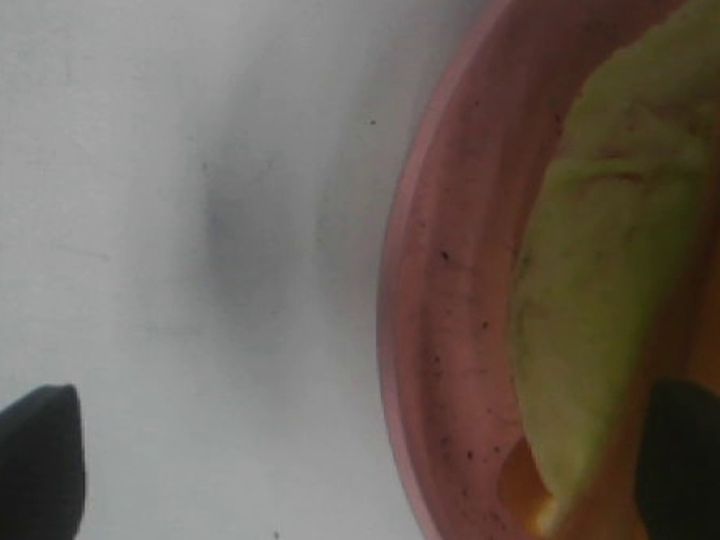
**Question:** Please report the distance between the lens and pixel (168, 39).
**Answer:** 17.4 centimetres

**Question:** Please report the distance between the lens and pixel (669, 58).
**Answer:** 16.3 centimetres

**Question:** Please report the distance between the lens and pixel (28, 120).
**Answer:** 17.4 centimetres

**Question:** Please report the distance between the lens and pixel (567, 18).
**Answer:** 17.0 centimetres

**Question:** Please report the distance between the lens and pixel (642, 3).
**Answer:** 17.1 centimetres

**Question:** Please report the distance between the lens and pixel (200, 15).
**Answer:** 17.4 centimetres

